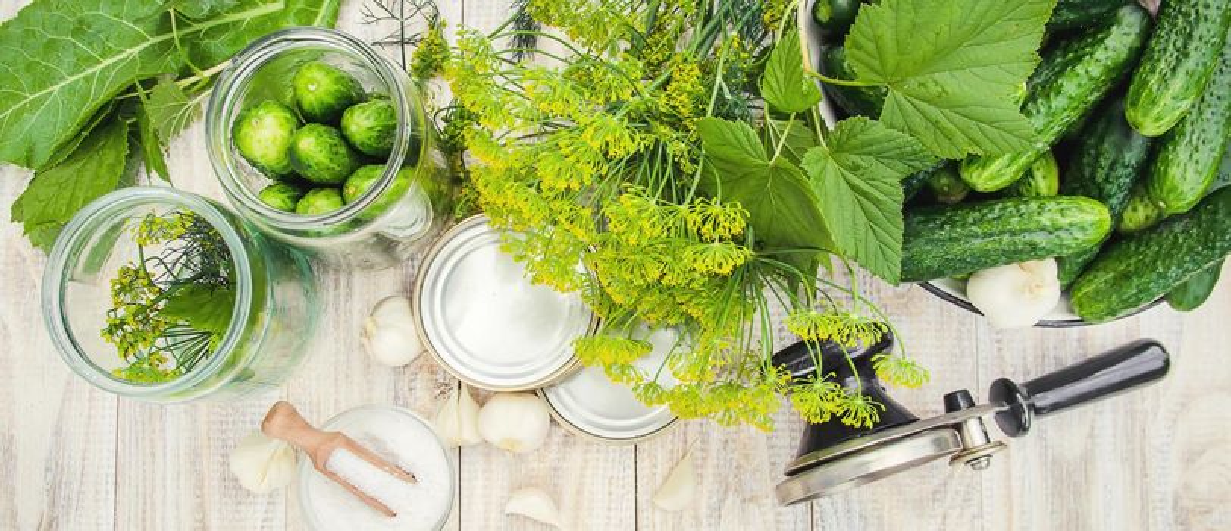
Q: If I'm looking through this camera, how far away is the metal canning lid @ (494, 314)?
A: 27.5 in
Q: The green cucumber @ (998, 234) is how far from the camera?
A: 23.6 in
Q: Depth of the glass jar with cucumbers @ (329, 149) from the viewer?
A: 23.0 in
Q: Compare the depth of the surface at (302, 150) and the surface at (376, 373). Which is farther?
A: the surface at (376, 373)
